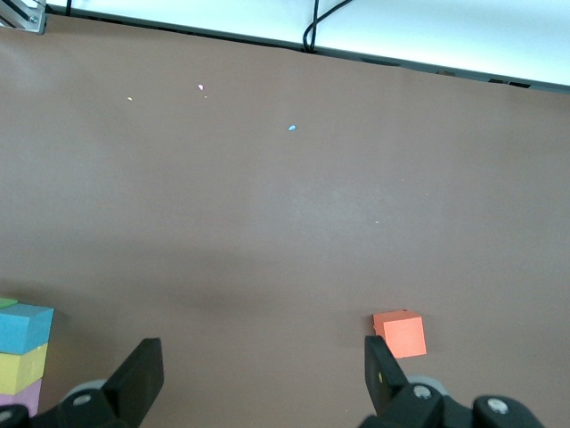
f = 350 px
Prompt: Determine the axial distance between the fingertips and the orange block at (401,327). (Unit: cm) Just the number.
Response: 35.0

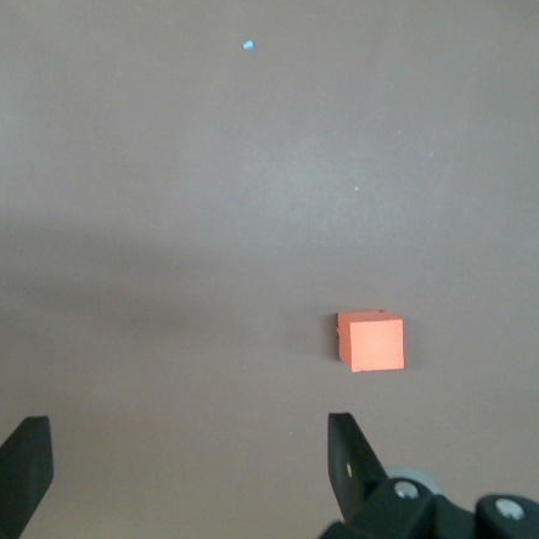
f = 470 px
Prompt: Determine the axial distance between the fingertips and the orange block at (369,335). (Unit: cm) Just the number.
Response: 36.6

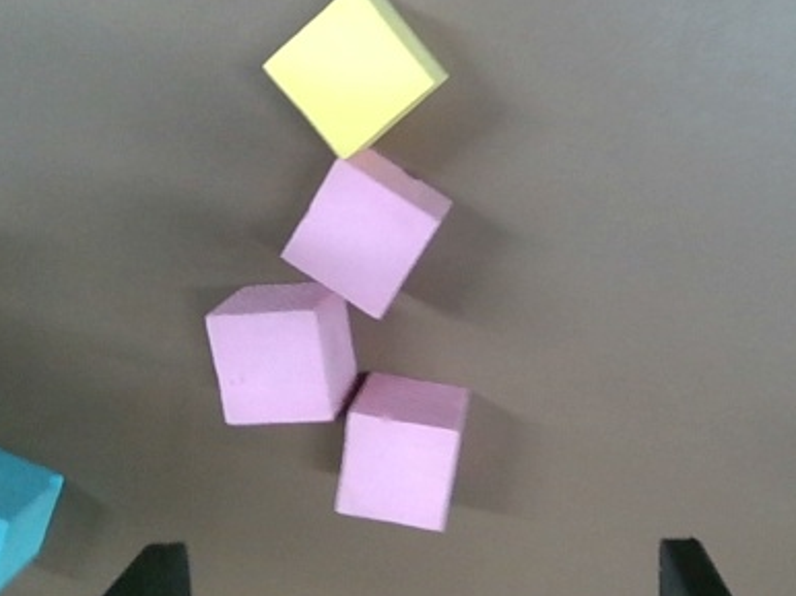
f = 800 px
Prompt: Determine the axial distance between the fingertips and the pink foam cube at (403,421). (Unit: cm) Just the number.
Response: 25.6

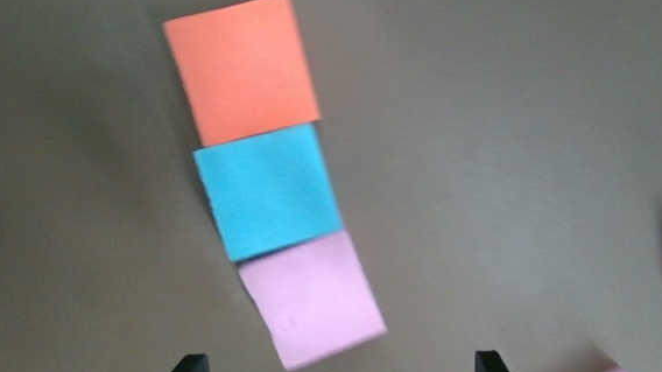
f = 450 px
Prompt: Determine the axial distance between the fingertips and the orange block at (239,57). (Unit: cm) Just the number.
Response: 6.6

